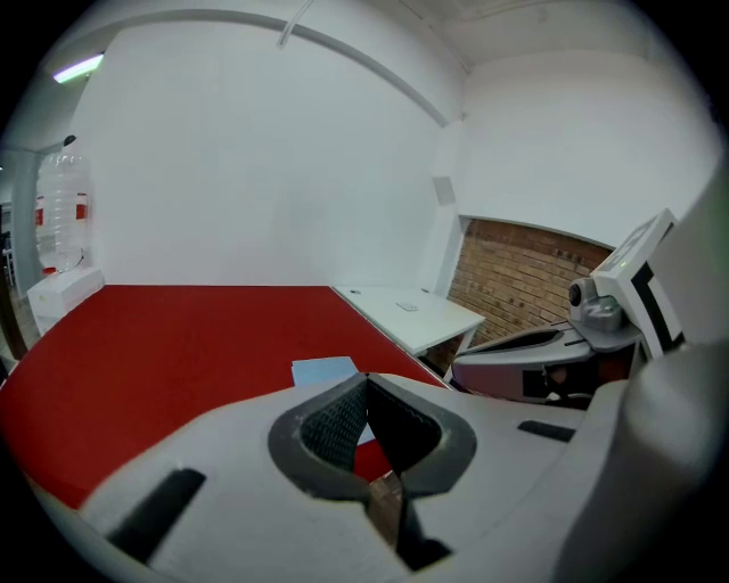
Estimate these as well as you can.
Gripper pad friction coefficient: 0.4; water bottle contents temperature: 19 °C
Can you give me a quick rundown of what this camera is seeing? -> A gripper with dark, textured finger pads is in the foreground over a red tabletop, with a flat light blue item lying just beyond it. Behind are white walls, a white table, a section of brick and a large clear water bottle on the left. Another grey and white device with a black-marked panel sits on the right.
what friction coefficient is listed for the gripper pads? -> 0.4
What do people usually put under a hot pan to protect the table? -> A trivet
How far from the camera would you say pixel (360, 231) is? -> approx. 95.8 cm
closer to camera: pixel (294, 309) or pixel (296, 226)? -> pixel (294, 309)
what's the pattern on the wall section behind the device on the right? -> It has rows of brown bricks with visible mortar lines.
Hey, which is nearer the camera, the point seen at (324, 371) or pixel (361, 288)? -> the point seen at (324, 371)
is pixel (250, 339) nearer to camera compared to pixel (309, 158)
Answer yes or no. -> yes
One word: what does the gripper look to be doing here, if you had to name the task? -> Grasping
